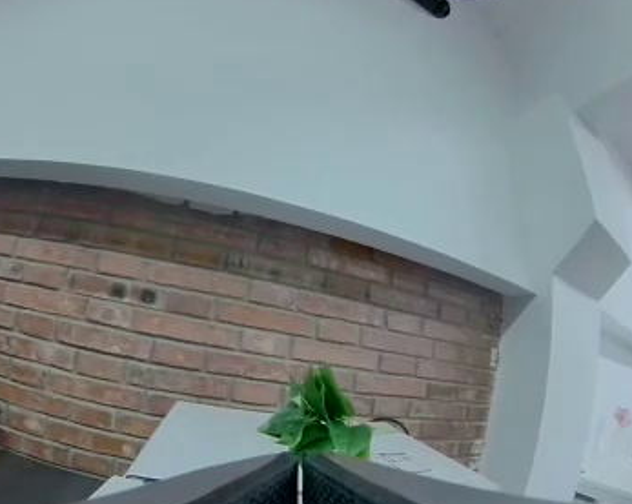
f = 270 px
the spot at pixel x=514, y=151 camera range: 89cm.
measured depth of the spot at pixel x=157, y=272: 55cm.
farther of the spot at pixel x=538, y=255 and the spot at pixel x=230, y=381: The spot at pixel x=538, y=255.
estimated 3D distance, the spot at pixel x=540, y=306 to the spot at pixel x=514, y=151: 55cm.
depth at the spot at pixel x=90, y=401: 41cm.
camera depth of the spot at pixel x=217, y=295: 57cm.
